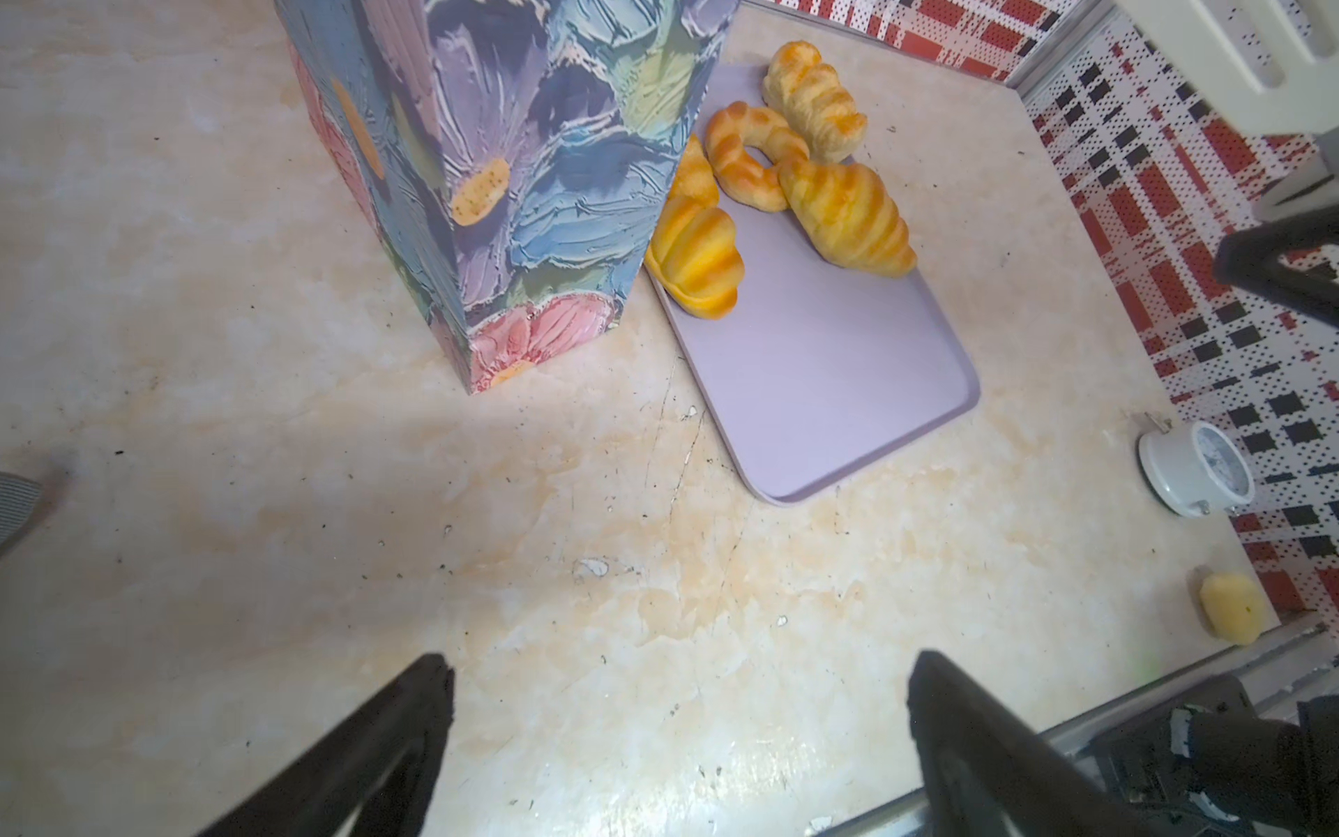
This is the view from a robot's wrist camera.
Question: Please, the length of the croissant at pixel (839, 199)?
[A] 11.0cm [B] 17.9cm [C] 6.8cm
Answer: [A] 11.0cm

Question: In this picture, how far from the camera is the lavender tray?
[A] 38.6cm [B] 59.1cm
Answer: [A] 38.6cm

